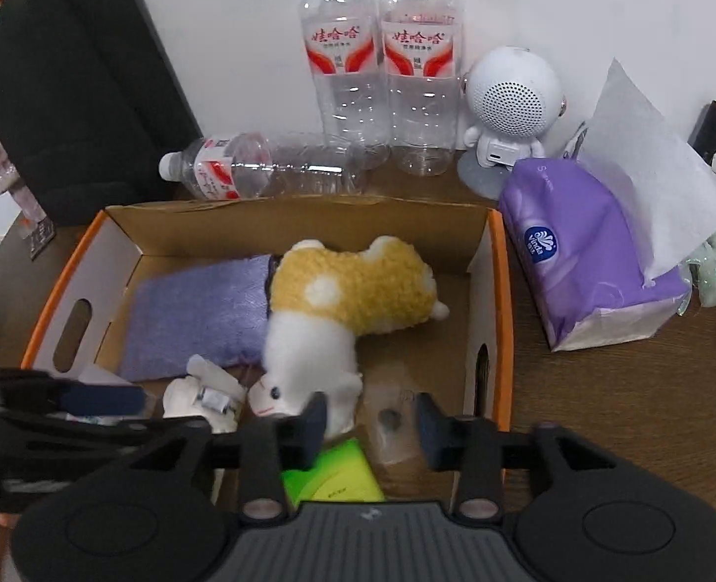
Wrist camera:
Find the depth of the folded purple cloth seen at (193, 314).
~26.4 centimetres
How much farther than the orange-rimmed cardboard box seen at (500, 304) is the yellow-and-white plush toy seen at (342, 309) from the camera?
~3.3 centimetres
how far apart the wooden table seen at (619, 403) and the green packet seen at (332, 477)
~19.4 centimetres
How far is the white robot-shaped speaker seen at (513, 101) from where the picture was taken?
~22.9 centimetres
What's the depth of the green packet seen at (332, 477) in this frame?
~17.9 centimetres
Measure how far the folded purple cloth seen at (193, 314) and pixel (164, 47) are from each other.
~29.4 centimetres
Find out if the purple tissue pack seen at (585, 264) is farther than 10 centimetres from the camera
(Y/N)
Y
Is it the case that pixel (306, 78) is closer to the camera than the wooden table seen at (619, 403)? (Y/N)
N
